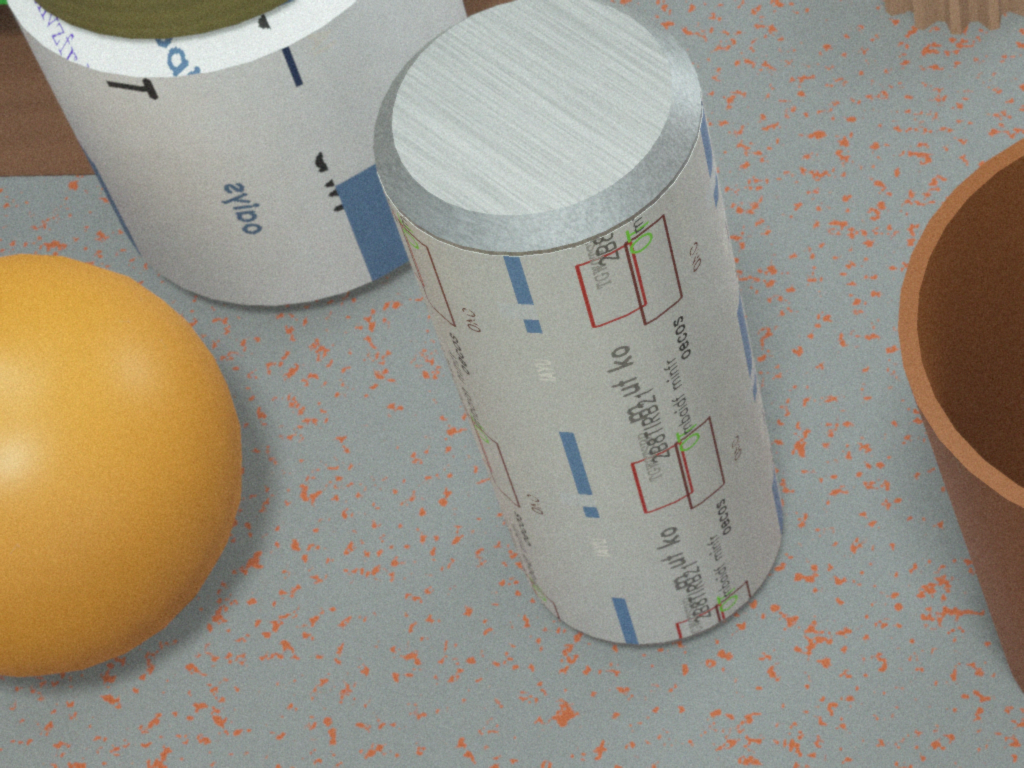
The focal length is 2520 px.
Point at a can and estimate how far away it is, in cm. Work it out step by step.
Location: (589, 309)
Opposite edges: (443, 351), (740, 292)
Size in pixels = √((740 - 443)² + (351 - 292)²) = 303 px
Physical size ≈ 5.2 cm
Depth = focal length × physical size / size in pixels = 2520 × 5.2 / 303 = 43.2 cm
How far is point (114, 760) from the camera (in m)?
0.50
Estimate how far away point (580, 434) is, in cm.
42.6
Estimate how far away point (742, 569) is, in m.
0.48
